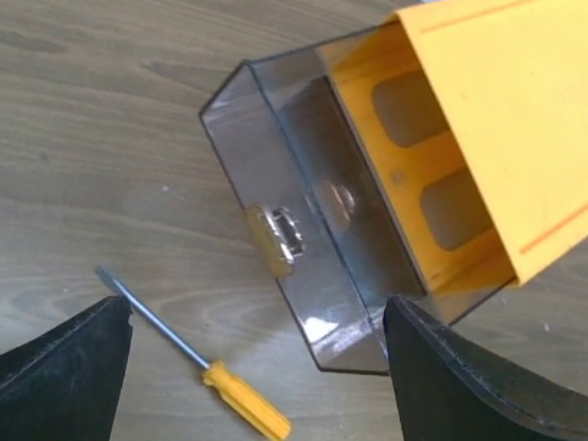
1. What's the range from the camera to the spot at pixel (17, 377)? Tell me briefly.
The spot at pixel (17, 377) has a depth from the camera of 89 mm.
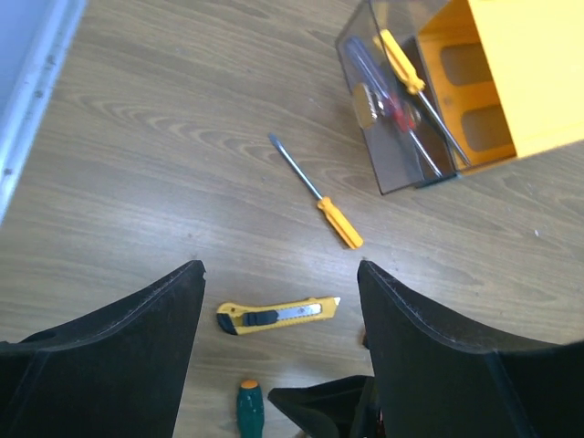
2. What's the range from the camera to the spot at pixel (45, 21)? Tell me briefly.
The spot at pixel (45, 21) has a depth from the camera of 367 mm.
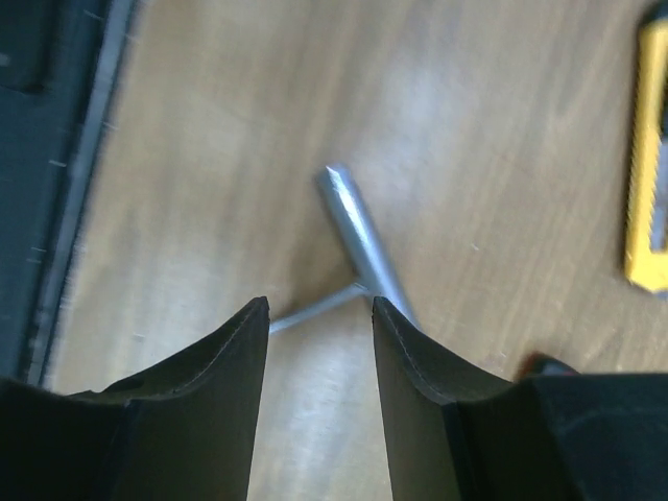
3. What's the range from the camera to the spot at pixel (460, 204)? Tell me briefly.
The spot at pixel (460, 204) has a depth from the camera of 180 mm.
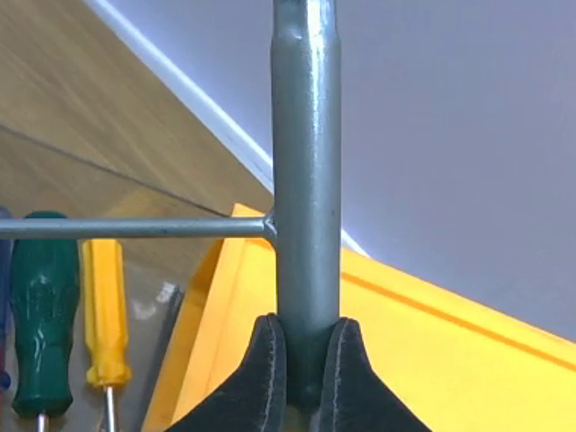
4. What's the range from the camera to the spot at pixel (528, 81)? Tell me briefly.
The spot at pixel (528, 81) has a depth from the camera of 345 mm.
